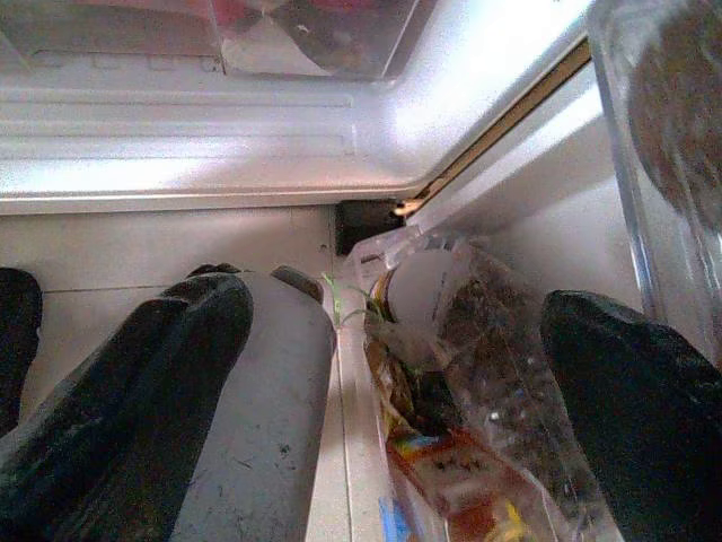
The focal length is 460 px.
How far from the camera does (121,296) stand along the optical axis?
1.751 feet

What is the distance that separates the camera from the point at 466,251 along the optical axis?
14.64 inches

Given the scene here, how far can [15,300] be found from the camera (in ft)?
1.609

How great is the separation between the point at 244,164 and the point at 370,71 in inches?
6.54

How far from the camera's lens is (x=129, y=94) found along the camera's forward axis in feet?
1.462

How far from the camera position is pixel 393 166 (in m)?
0.508

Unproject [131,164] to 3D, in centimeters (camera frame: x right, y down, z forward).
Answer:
(-22.8, -10.0, 45.2)

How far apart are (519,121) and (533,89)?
0.023m

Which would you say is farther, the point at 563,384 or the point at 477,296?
the point at 477,296

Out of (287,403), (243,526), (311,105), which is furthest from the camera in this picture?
(311,105)

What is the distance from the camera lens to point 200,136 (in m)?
0.465

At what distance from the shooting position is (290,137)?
0.483 metres

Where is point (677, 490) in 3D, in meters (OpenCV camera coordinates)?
(0.045, 0.032, 0.065)

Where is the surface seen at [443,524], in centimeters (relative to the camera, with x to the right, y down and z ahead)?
(5.0, 15.8, 27.8)

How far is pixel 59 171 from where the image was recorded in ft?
1.435

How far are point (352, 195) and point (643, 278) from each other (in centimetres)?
43.5

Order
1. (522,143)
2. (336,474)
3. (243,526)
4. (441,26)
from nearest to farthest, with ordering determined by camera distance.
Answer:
1. (243,526)
2. (522,143)
3. (441,26)
4. (336,474)

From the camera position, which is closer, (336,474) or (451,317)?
(451,317)

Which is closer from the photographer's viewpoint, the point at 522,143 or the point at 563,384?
the point at 563,384

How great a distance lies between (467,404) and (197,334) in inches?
11.09

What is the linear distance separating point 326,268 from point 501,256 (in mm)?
242

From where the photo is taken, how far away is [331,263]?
1.869 ft

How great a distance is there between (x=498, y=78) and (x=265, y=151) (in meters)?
0.248
